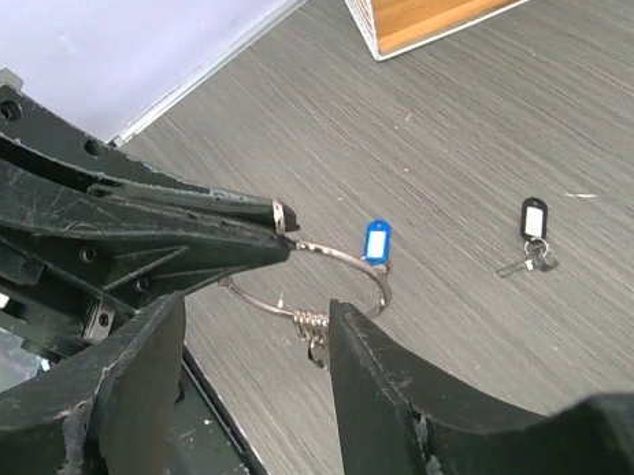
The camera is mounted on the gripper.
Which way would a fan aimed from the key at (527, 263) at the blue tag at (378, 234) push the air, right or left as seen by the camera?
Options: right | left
left
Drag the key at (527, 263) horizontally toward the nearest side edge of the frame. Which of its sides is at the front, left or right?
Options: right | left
right
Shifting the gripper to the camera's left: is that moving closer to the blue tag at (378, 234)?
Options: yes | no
no
